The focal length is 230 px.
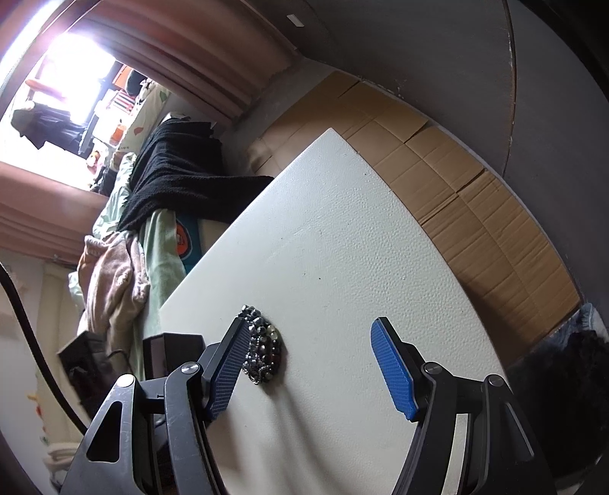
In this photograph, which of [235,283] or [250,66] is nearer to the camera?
[235,283]

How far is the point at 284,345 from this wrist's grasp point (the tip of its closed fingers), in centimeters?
8.9

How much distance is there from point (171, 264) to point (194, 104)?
3.707 feet

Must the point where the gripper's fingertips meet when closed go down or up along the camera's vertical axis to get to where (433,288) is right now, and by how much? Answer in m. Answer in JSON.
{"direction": "up", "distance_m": 0.019}

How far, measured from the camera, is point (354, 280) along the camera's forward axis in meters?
0.179

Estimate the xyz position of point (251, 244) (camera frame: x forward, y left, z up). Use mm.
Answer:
(260, 64, 20)

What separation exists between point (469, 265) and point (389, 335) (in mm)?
524

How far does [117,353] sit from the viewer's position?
462 millimetres

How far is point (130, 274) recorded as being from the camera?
47.2 cm

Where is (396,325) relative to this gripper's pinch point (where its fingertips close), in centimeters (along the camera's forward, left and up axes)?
(2.2, -6.1, -0.8)

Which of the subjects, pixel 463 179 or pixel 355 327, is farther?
pixel 463 179

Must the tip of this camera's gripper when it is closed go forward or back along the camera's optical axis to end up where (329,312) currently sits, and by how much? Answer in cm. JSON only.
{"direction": "forward", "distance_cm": 5.7}

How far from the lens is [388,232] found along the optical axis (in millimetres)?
168

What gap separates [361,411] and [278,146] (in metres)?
1.077

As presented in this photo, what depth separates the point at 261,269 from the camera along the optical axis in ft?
0.795

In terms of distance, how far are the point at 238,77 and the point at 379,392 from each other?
1561mm

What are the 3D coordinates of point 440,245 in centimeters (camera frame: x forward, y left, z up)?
(52.6, -33.7, 4.3)

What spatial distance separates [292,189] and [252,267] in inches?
3.70

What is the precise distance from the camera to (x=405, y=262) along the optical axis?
0.156m

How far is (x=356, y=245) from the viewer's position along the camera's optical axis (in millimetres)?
184

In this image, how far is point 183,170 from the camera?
2.428 feet

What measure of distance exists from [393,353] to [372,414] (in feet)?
0.337

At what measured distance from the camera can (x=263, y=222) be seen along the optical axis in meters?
0.255

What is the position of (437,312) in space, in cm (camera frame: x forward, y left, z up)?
(13.6, -8.5, -3.3)

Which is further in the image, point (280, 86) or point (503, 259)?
point (280, 86)

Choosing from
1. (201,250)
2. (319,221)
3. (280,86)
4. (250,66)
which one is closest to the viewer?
(319,221)

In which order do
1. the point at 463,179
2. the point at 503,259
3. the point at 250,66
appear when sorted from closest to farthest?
1. the point at 503,259
2. the point at 463,179
3. the point at 250,66
